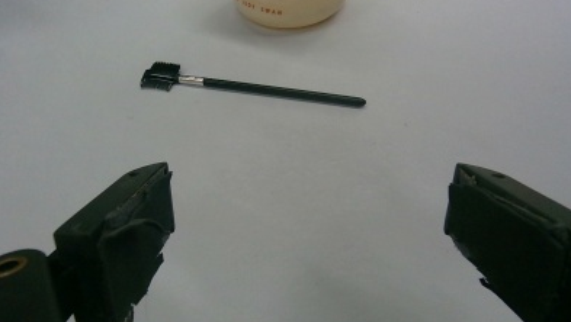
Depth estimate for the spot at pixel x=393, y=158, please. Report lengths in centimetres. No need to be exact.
The distance between the lens and the spot at pixel x=393, y=158 is 19 centimetres.
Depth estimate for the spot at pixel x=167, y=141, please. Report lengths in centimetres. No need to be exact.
The distance between the lens and the spot at pixel x=167, y=141 is 20 centimetres.
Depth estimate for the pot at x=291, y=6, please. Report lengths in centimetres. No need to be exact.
The distance between the lens and the pot at x=291, y=6 is 24 centimetres.
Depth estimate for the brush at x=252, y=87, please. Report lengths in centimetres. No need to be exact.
The distance between the lens and the brush at x=252, y=87 is 22 centimetres.
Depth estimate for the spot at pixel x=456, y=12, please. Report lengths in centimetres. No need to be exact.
The distance between the lens and the spot at pixel x=456, y=12 is 27 centimetres.
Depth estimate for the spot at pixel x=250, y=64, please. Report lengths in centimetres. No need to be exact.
The distance between the lens and the spot at pixel x=250, y=64 is 24 centimetres.
